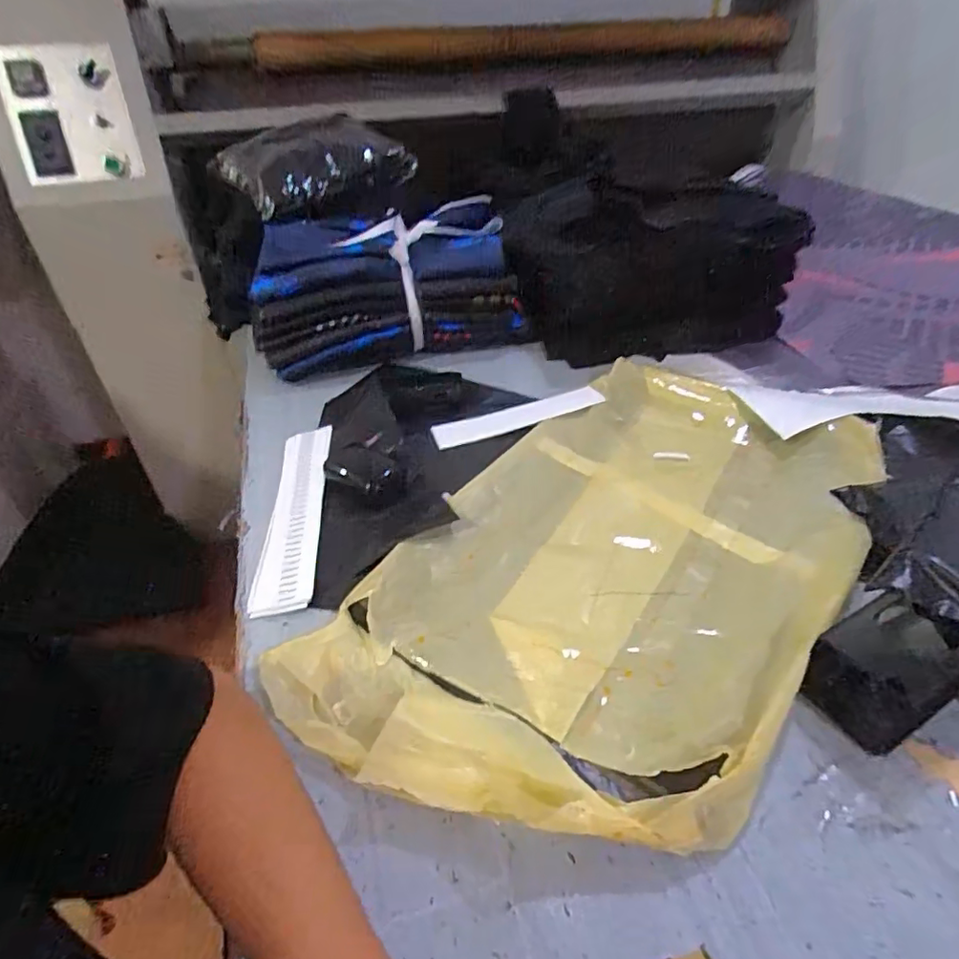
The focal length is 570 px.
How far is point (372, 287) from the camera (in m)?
0.684
